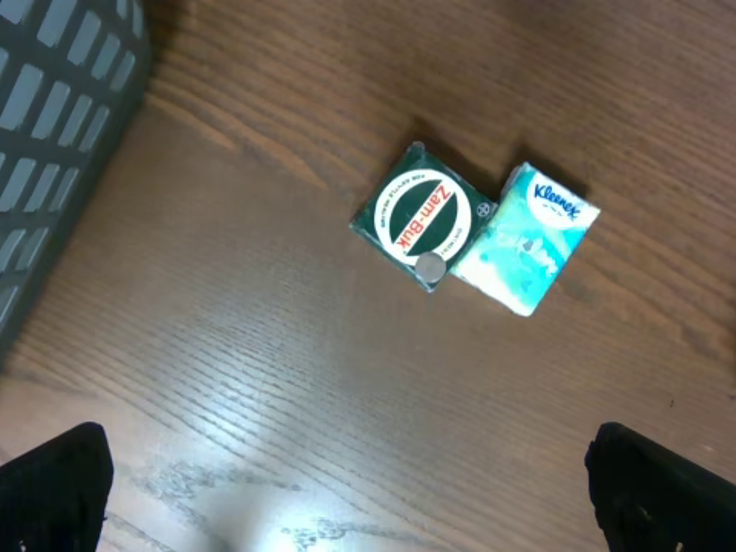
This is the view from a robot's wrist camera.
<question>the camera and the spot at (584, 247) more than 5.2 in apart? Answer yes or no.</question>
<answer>yes</answer>
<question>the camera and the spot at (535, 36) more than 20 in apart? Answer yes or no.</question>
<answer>no</answer>
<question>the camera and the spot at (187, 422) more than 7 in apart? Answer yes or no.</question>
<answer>yes</answer>
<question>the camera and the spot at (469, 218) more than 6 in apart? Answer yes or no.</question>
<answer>yes</answer>
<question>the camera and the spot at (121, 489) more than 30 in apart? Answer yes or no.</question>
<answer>no</answer>
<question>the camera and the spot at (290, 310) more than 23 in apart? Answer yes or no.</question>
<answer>no</answer>
